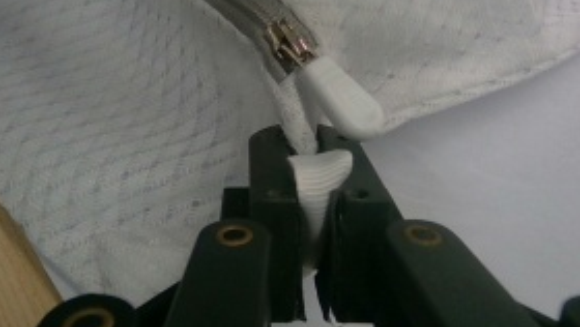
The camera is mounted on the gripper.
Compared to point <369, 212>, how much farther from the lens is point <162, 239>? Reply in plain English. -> Behind point <369, 212>, at a greater camera distance, sits point <162, 239>, by 0.037 metres.
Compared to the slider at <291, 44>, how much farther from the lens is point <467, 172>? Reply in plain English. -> Behind the slider at <291, 44>, at a greater camera distance, sits point <467, 172>, by 0.056 metres.
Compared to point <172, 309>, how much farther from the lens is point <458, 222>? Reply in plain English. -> Behind point <172, 309>, at a greater camera distance, sits point <458, 222>, by 0.092 metres.
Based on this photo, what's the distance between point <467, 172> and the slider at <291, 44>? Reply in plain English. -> The distance of point <467, 172> from the slider at <291, 44> is about 0.085 metres.
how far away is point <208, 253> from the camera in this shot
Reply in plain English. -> Point <208, 253> lies at roughly 0.067 metres from the camera.
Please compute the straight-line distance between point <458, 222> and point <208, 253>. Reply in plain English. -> The distance from point <458, 222> to point <208, 253> is 0.104 metres.
